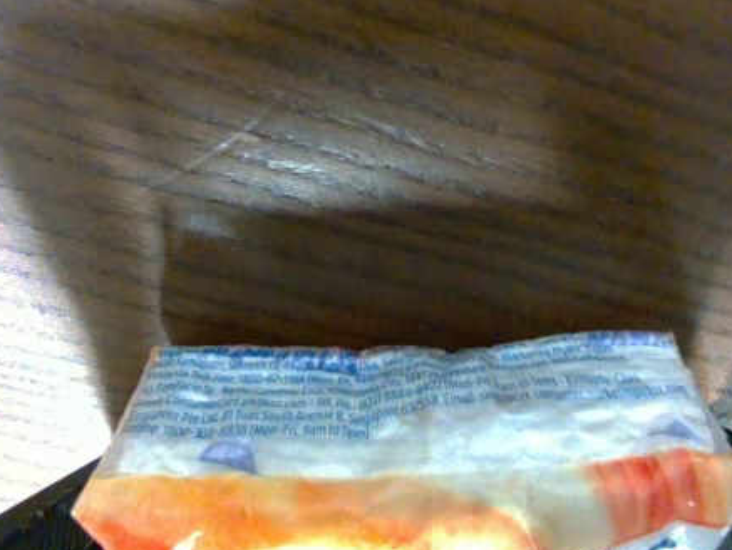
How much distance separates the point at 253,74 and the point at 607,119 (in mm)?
39

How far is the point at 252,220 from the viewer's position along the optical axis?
69 mm

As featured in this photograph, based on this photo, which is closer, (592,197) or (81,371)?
(592,197)

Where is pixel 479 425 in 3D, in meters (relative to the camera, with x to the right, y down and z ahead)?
(0.014, 0.018, 0.065)

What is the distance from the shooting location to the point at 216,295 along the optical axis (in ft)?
0.249

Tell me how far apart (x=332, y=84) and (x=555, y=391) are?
4.6 cm

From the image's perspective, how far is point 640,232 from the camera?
0.068m

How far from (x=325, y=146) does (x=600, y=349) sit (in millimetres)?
46

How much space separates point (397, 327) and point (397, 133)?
0.029 metres

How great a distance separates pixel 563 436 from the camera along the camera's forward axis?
0.063 metres

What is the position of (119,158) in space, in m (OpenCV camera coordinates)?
(-0.028, -0.013, 0.064)

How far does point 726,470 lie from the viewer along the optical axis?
6.0 centimetres

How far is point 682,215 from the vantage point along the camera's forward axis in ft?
0.217

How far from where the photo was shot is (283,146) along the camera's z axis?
0.063 meters

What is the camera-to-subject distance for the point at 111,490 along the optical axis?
0.063m

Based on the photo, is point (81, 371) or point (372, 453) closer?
point (372, 453)

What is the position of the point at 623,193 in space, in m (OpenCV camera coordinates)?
(0.032, -0.010, 0.065)

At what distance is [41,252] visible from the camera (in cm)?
7.3

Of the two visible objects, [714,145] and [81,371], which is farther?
[81,371]

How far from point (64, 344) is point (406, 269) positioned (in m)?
0.052

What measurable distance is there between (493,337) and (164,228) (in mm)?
47
